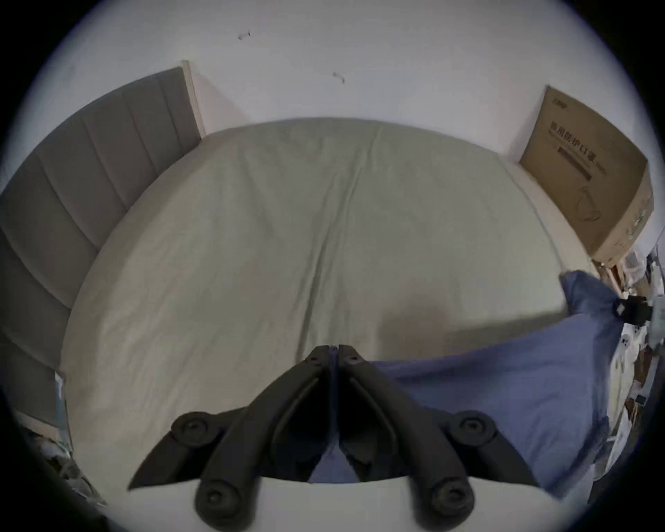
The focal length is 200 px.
Which has the larger depth value, the surface at (321, 134) or the surface at (501, 253)?
The surface at (321, 134)
What's the depth of the surface at (193, 309) in this frame?
18.9 cm
i need the depth for the surface at (222, 229)
25.9 cm
